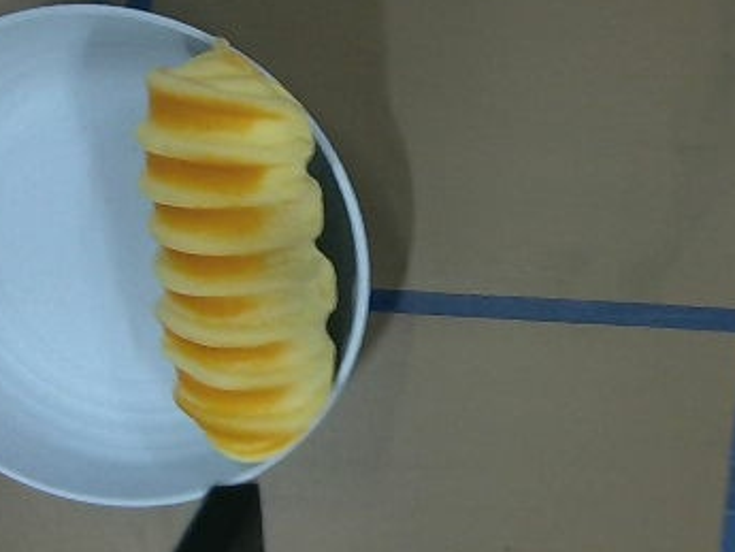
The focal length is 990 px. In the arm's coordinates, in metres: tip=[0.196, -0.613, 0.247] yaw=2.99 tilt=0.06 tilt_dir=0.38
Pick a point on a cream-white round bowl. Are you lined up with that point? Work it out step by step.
Cream-white round bowl: at (7, 290)
Spot straight below the gripper: (545, 203)
Gap right in the picture ≈ -0.224 m
Gap up in the picture ≈ -0.034 m
Picture right, in the arm's axes = (cos(yaw), sin(yaw)) = (cos(2.99), sin(2.99)) = (-0.989, 0.151)
Picture up, in the arm's axes = (-sin(yaw), cos(yaw)) = (-0.151, -0.989)
Move = gap right · picture right + gap up · picture up = -0.224 · (-0.989, 0.151) + (-0.034) · (-0.151, -0.989) = (0.227, 0.000) m
Goal = tip + move = (0.196, -0.613) + (0.227, 0.000) = (0.423, -0.613) m
Distance to move = √(0.227² + 0.000²) = 0.227 m
Lined up (within 0.02 m)? 0.227 ≥ 0.02, so no
